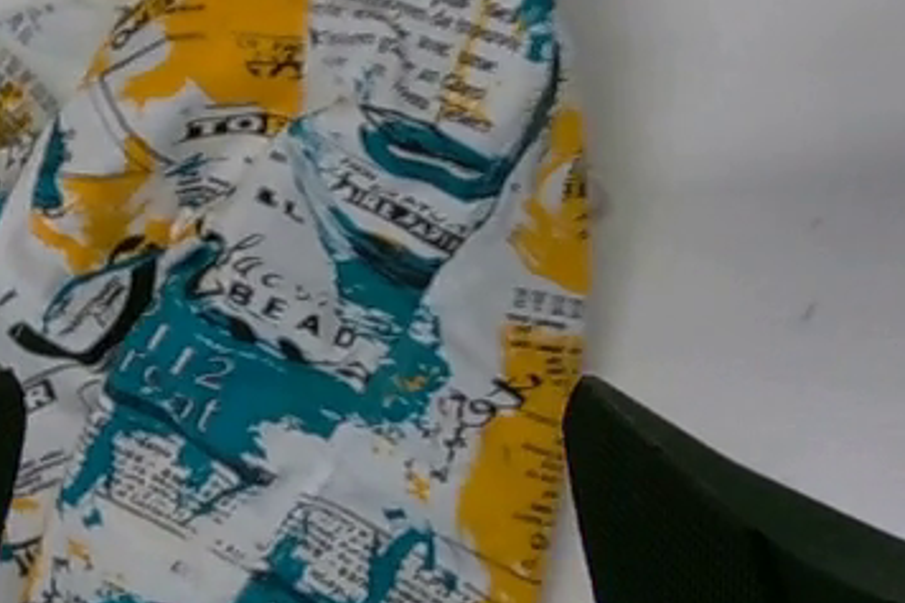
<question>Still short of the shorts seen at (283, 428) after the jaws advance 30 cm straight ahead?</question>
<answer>no</answer>
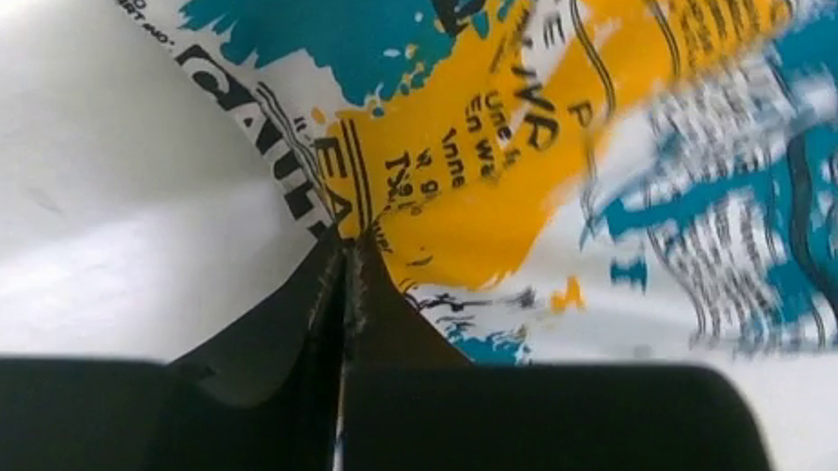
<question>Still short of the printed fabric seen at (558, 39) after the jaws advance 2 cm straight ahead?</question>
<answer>yes</answer>
